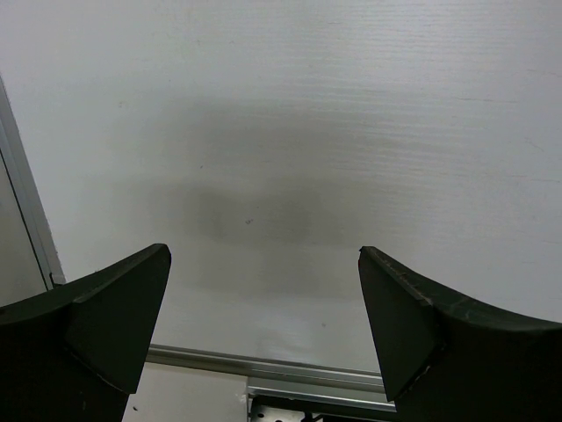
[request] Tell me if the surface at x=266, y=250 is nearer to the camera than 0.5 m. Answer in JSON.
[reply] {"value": true}
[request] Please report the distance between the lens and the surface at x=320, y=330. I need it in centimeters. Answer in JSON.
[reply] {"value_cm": 27.2}
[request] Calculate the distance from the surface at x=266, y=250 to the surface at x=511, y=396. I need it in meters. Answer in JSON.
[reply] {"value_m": 0.191}
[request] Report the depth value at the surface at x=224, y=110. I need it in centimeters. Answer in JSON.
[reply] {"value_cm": 20.0}
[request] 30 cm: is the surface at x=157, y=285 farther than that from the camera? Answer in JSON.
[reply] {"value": false}
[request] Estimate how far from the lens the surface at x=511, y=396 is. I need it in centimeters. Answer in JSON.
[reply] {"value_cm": 5.7}
